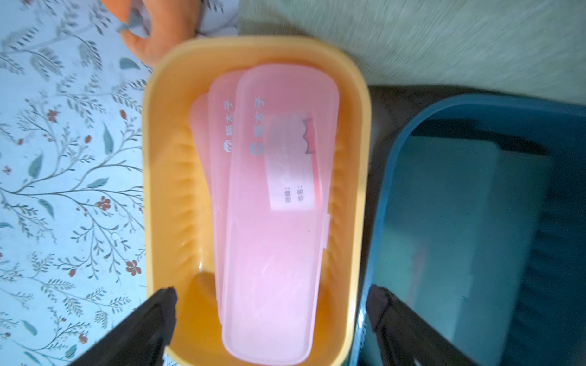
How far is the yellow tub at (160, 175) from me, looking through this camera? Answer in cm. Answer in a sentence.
Along the camera's viewing axis, the yellow tub at (160, 175) is 17.0 cm out.
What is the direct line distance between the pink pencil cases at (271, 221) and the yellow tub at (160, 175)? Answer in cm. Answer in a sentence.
Measured in 3D, the distance from the pink pencil cases at (271, 221) to the yellow tub at (160, 175) is 10.1 cm.
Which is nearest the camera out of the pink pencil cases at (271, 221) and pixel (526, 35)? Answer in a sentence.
Checking the pink pencil cases at (271, 221) against pixel (526, 35), the one with less depth is pixel (526, 35).
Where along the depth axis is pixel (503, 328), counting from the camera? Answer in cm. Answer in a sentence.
From where the picture was taken, pixel (503, 328) is about 19.6 cm away.
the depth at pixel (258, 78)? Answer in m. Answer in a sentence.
Seen from the camera, pixel (258, 78) lies at a depth of 0.144 m.
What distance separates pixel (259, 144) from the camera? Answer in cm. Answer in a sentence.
The camera sees pixel (259, 144) at a depth of 14.6 cm.
